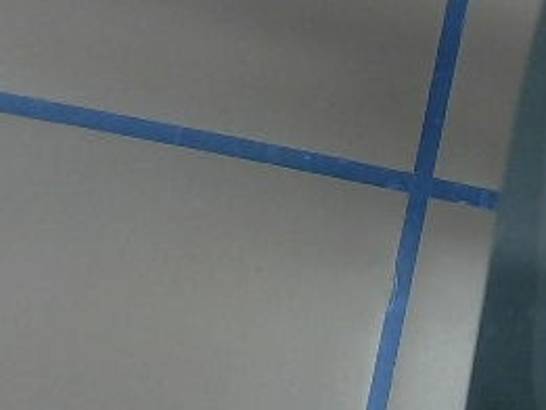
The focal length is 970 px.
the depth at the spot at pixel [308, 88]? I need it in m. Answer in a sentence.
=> The range from the camera to the spot at pixel [308, 88] is 0.478 m.
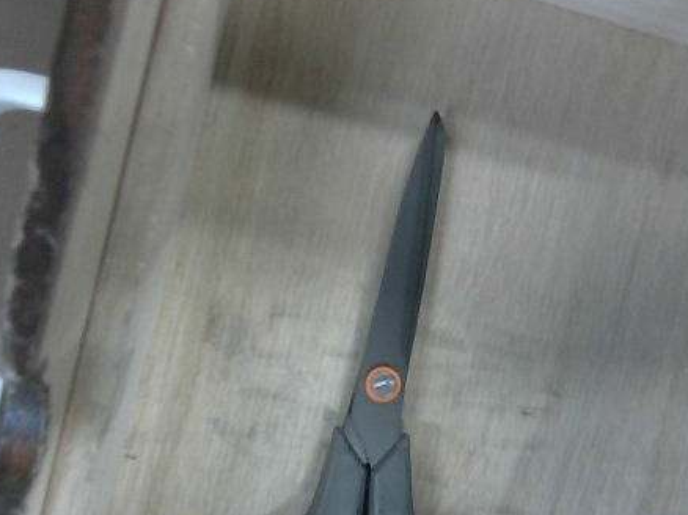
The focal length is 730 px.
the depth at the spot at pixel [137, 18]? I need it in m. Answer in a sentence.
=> The range from the camera to the spot at pixel [137, 18] is 0.152 m.
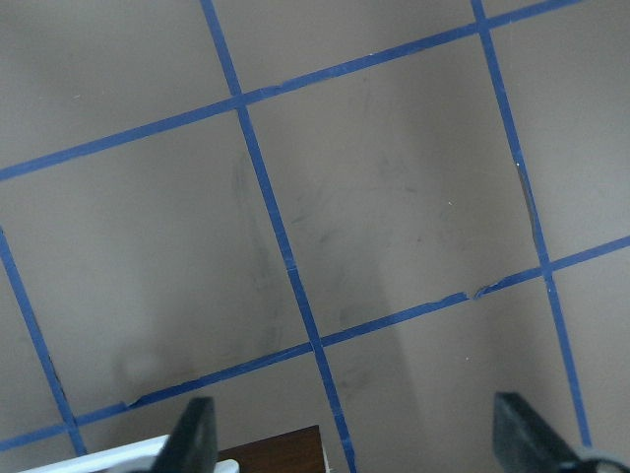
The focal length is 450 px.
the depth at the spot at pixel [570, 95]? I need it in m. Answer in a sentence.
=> The range from the camera to the spot at pixel [570, 95] is 0.436 m.
